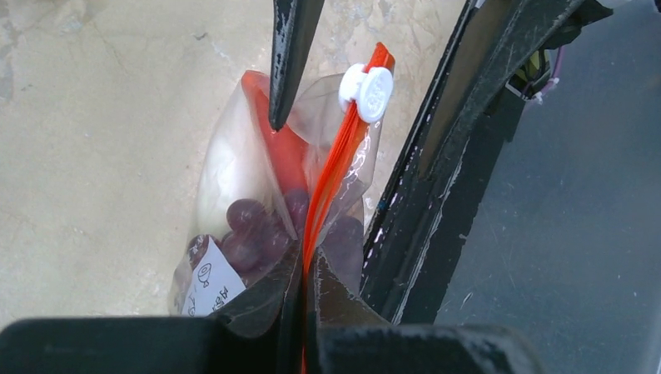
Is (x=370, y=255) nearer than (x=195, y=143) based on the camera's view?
No

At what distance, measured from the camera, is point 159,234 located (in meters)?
0.35

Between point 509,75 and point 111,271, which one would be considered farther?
point 111,271

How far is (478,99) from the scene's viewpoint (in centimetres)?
11.6

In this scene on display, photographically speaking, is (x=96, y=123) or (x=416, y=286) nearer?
(x=96, y=123)

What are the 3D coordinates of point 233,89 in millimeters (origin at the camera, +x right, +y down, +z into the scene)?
(-102, -102, 376)

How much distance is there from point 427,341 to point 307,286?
0.230 feet

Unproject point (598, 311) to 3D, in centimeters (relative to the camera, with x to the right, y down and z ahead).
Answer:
(38.5, 17.9, 51.4)

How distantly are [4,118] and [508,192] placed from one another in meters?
0.55

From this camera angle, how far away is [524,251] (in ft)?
1.57

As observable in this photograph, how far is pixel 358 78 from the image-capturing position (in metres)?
0.10

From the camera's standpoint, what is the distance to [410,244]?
1.398 feet

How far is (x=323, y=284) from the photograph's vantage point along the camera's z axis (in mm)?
96

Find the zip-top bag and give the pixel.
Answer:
[219,179]

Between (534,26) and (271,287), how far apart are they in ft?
0.34

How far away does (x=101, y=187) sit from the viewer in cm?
33.3

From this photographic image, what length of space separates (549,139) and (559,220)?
114 millimetres

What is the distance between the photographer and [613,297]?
0.53 m
